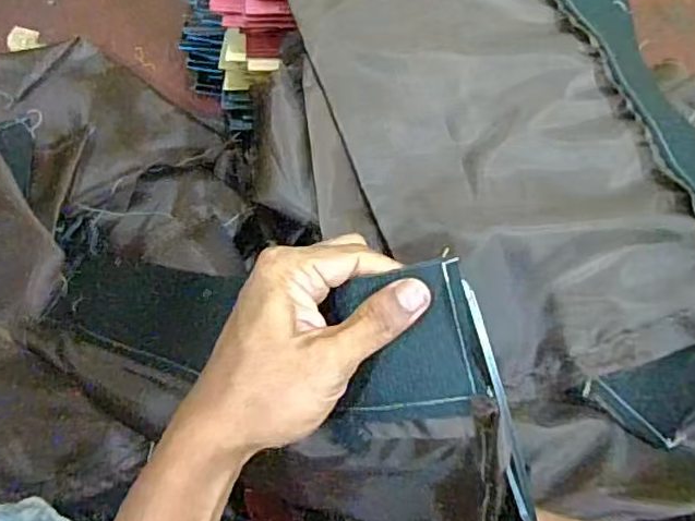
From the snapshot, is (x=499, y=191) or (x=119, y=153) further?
(x=119, y=153)

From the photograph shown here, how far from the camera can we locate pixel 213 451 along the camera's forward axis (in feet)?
0.92

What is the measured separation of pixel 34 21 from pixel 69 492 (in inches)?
27.63

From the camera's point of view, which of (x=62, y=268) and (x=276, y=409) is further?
(x=62, y=268)

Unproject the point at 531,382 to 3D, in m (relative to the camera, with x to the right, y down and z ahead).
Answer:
(0.139, 0.091, 0.524)

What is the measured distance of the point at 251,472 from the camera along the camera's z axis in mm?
535

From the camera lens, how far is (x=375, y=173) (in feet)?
1.80

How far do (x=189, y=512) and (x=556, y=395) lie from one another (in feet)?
1.09

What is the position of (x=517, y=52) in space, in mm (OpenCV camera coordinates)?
(150, -186, 574)

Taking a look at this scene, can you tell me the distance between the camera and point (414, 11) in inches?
23.43

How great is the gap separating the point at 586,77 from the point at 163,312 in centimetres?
40.8

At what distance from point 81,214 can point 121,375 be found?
182 mm

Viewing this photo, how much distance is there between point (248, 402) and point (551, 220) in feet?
1.12

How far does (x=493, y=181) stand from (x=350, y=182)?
0.12 meters

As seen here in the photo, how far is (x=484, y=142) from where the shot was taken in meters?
0.56

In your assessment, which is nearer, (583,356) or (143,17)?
(583,356)

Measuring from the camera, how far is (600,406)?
52.5 centimetres

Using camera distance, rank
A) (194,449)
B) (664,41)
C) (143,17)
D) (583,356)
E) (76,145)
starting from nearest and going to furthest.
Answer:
(194,449) < (583,356) < (76,145) < (143,17) < (664,41)

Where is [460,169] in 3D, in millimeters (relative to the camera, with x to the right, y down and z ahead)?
(95, -79, 553)

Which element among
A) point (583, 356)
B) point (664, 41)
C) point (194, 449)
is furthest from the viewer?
point (664, 41)

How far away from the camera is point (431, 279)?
308 millimetres

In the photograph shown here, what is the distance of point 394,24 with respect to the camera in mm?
590

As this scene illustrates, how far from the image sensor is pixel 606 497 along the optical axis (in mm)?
489
